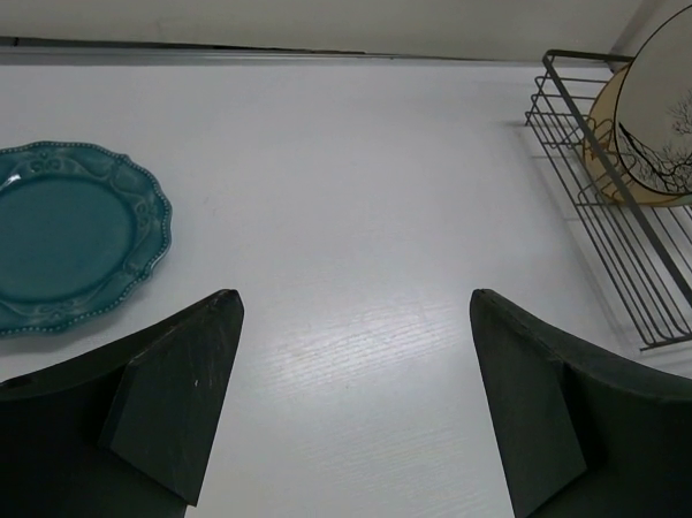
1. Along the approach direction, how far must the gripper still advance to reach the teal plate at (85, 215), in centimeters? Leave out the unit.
21.2
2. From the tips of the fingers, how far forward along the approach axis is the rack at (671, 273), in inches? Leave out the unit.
7.3
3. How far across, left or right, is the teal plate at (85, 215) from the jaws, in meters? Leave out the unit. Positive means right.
-0.266
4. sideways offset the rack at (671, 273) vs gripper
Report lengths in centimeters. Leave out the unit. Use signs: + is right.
31.4
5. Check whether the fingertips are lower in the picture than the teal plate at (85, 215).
yes
